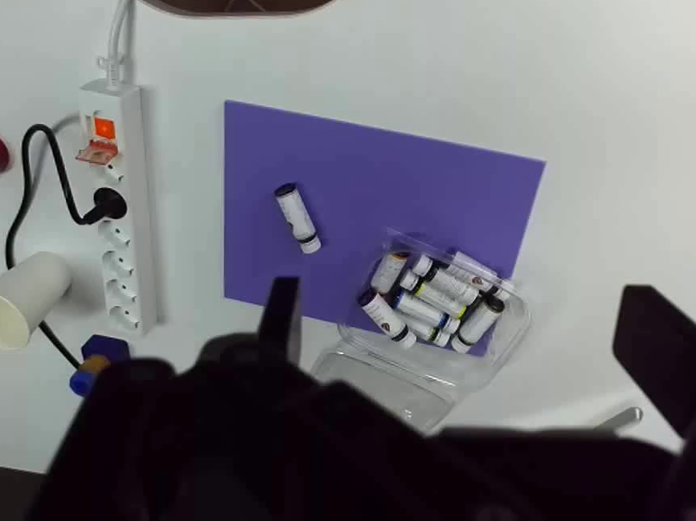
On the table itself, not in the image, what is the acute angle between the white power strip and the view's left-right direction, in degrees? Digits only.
84
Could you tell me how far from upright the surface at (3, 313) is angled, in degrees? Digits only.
83
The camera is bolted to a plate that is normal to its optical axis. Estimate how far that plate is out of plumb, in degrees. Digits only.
53
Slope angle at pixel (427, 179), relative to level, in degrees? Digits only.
2
